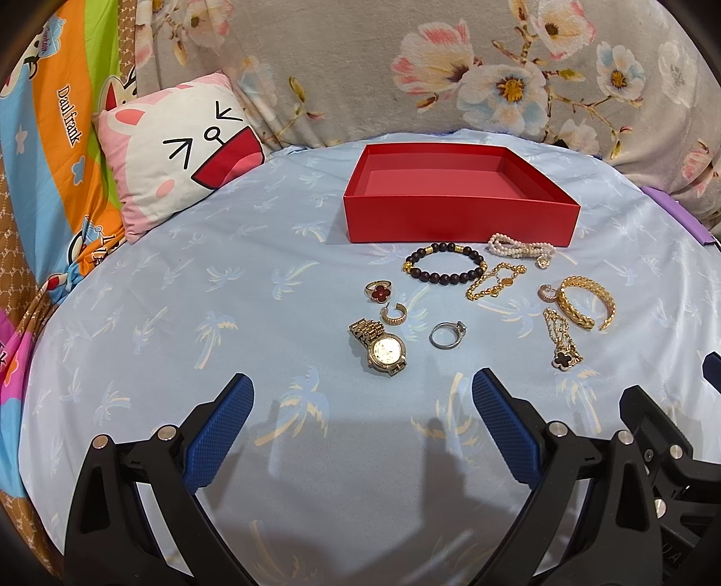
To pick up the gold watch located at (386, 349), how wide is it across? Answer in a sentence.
It measures about 20 mm.
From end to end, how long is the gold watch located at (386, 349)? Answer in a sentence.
My estimate is 38 mm.
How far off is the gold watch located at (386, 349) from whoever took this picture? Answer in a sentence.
The camera is 161 mm from the gold watch located at (386, 349).
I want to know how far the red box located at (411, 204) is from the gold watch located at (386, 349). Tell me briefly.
~139 mm
